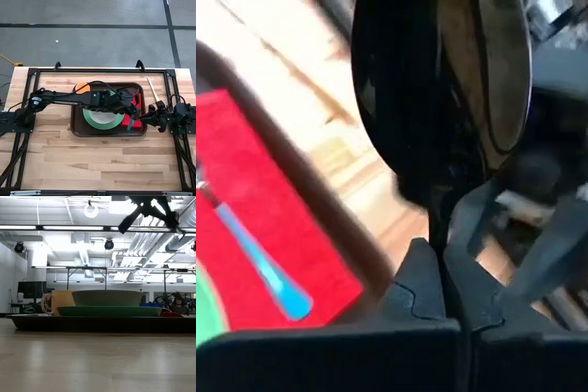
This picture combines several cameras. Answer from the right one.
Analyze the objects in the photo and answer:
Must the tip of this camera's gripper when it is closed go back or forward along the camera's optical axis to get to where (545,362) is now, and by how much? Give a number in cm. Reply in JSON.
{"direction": "back", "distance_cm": 6.7}

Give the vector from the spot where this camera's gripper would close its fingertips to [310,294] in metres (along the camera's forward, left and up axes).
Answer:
(0.199, 0.086, -0.065)

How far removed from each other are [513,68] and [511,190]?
12.5 cm

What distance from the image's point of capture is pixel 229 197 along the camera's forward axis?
1.000ft

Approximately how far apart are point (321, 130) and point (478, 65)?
31.5 cm

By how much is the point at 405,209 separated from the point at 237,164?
0.185 metres

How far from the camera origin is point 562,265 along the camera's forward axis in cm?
16.6

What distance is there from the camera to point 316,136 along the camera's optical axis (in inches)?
15.20

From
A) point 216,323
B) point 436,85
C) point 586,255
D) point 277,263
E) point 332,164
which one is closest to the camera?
point 436,85

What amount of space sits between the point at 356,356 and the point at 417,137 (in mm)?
82

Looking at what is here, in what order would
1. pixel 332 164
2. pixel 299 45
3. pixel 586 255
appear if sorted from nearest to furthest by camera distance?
1. pixel 586 255
2. pixel 332 164
3. pixel 299 45

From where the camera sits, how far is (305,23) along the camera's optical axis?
449mm

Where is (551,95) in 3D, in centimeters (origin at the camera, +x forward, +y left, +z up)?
(17.3, -8.0, 5.1)

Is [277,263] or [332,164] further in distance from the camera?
[332,164]

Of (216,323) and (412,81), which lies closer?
(412,81)

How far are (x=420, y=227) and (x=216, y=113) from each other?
0.240 m

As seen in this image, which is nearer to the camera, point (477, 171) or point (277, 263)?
point (477, 171)

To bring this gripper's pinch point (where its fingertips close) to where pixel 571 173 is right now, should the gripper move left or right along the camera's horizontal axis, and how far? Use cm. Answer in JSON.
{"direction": "right", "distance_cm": 8.4}

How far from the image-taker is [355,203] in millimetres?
381

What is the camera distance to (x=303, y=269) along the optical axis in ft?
1.027

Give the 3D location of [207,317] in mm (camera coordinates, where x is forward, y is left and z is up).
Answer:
(248, 127, -84)

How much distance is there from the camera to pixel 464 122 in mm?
104

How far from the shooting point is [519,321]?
0.059 metres

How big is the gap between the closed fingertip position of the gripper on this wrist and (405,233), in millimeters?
293

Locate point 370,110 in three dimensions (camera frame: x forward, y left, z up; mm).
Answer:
(107, 6, 26)

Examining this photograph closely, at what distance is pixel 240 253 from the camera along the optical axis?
0.292m

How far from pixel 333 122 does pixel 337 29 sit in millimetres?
152
